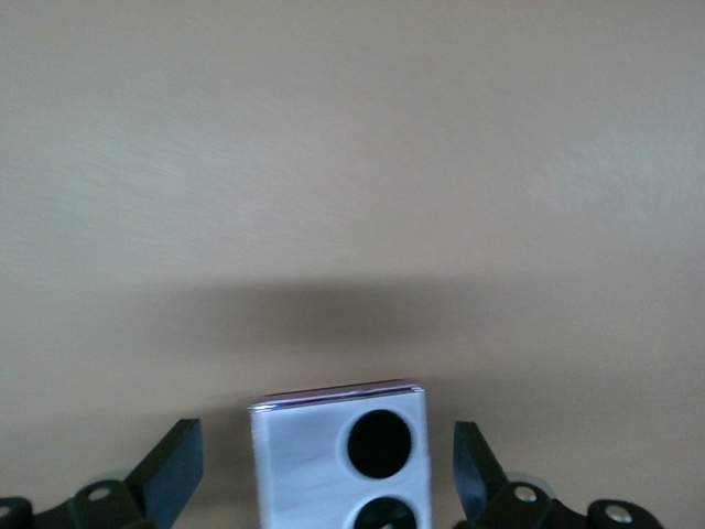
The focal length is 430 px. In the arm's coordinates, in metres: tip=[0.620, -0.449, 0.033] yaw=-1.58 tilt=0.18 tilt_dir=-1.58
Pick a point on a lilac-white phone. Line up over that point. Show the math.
Lilac-white phone: pixel (321, 464)
Where the gripper would land: (326, 419)
Offset right in the image ≈ -0.003 m
Offset up in the image ≈ -0.019 m
Image right, in the arm's axes = (cos(yaw), sin(yaw)) = (cos(-1.58), sin(-1.58)) = (-0.009, -1.000)
Image up, in the arm's axes = (-sin(yaw), cos(yaw)) = (1.000, -0.009)
Move = offset right × image right + offset up × image up = -0.003 × (-0.009, -1.000) + (-0.019) × (1.000, -0.009) = (-0.019, 0.003) m
Goal = tip + move = (0.620, -0.449) + (-0.019, 0.003) = (0.601, -0.446) m
Distance to move = √((-0.019)² + 0.003²) = 0.019 m
Already lined up (within 0.02 m)? 0.019 < 0.02, so yes
